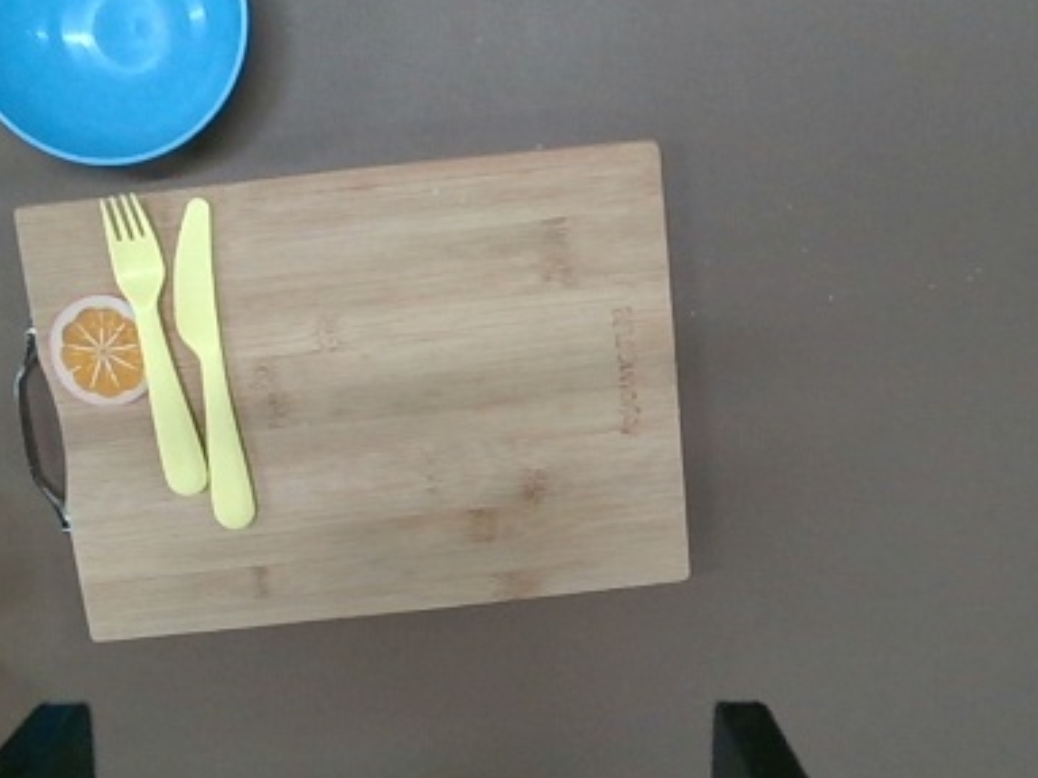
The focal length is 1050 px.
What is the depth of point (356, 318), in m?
0.543
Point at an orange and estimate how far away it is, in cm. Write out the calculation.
Position in the image: (98, 359)
Opposite edges: (91, 296), (102, 403)
Size in the image = √((102 - 91)² + (403 - 296)²) = 108 px
Physical size ≈ 5.6 cm
Depth = focal length × physical size / size in the image = 1050 × 5.6 / 108 = 54.4 cm
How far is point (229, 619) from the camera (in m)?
0.568
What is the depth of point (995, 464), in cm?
57.9
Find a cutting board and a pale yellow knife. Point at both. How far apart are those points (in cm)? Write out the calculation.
Cutting board: at (448, 332), depth ≈ 54.5 cm
Pale yellow knife: at (196, 277), depth ≈ 53.4 cm
Offset across the image ≈ 13.1 cm
Depth offset = 54.5 - 53.4 = 1.1 cm
Distance = √(offset across the image² + depth offset²) = √(13.1² + 1.1²) = 13.1 cm
